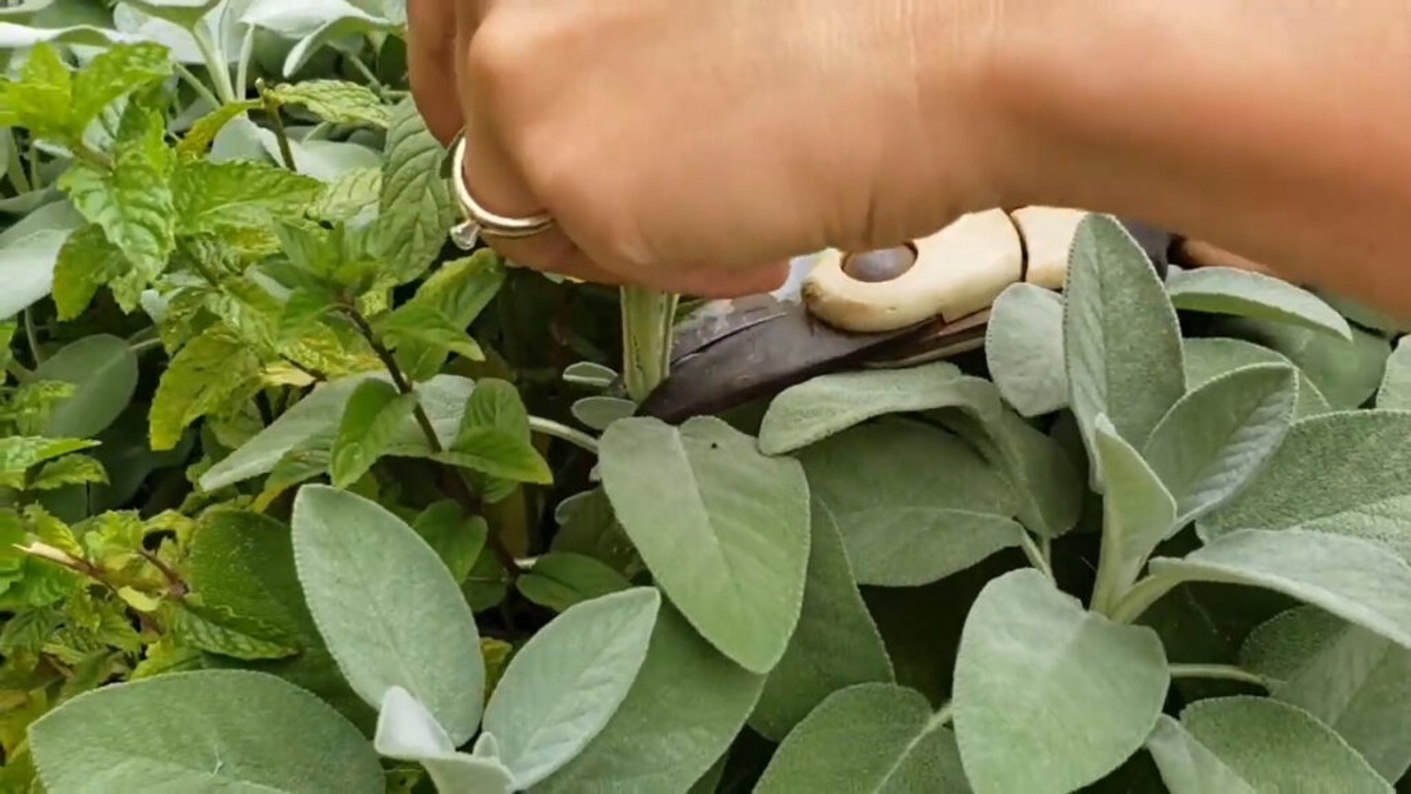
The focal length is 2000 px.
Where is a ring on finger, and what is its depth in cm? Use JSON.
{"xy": [482, 215], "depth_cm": 40.4}
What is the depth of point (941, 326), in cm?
47.2
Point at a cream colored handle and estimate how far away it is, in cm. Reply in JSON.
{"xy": [950, 272], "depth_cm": 47.1}
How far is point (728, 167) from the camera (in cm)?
36.5
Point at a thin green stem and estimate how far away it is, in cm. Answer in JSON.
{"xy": [433, 440], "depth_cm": 43.7}
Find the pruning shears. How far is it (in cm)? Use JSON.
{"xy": [883, 308], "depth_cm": 46.3}
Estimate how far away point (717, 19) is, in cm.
36.5
